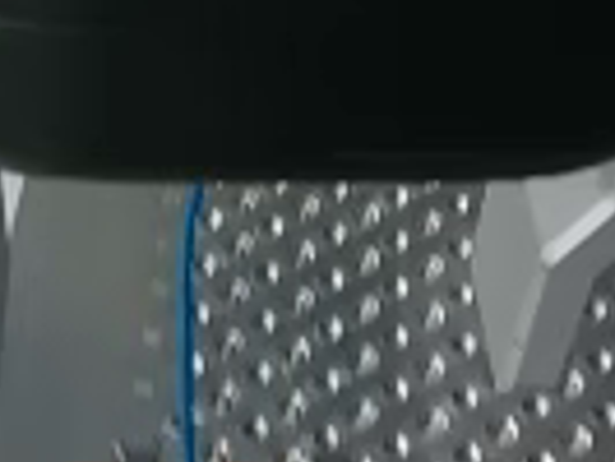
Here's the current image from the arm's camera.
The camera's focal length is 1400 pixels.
Give me the depth of the spot at [330, 455].
Roughly 15.5in.
How far is the spot at [446, 196] from me, looking through this camera?
Roughly 18.5in.
How far would I have to move to get from the spot at [390, 450] to the spot at [330, 455] in a straight line?
Roughly 0.7in.
camera to the spot at [483, 371] distance pls
Roughly 16.5in.
Can you tell how far the spot at [48, 210] is from the camera?
Roughly 17.6in.
